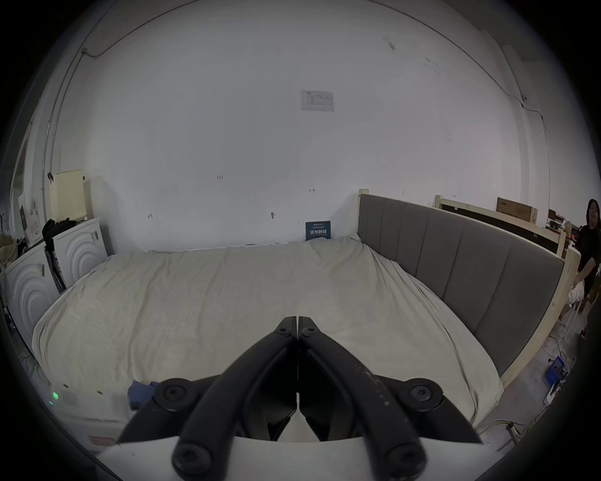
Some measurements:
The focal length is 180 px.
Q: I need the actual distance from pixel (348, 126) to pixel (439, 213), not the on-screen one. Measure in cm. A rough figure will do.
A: Approximately 91 centimeters.
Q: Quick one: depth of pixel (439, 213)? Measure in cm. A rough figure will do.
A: It's about 46 centimeters away.
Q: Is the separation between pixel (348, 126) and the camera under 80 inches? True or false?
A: True
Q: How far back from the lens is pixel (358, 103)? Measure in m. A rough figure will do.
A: It's 0.98 meters away.
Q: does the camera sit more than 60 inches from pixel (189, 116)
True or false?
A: False
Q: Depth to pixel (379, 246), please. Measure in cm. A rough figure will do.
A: It's roughly 86 centimeters from the lens.
